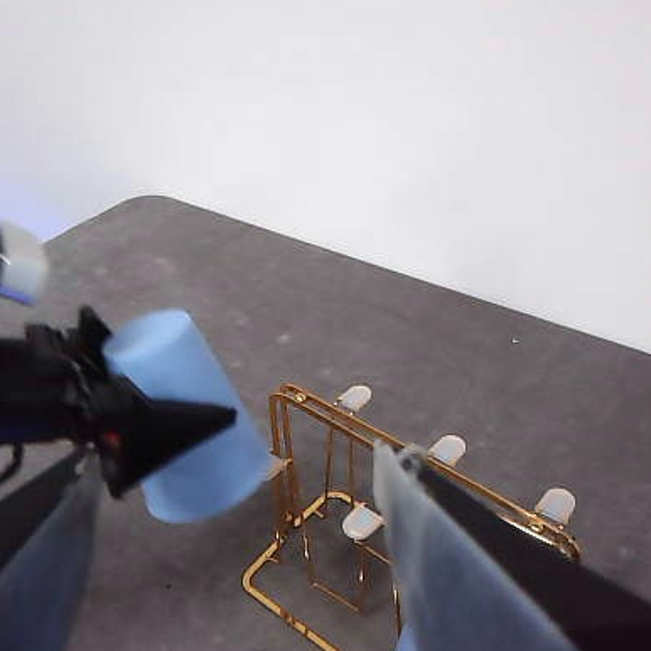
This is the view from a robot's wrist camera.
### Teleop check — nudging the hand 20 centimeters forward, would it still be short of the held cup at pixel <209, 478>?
Yes

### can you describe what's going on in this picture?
a black robot gripper is holding a blue cup beside a gold wire rack with white tips on a dark gray table, with another gripper's jaws in the foreground.

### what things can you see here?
blue cup, gold wire rack, robot grippers, dark table

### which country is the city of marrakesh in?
morocco

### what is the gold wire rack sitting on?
it's sitting on the dark gray table.

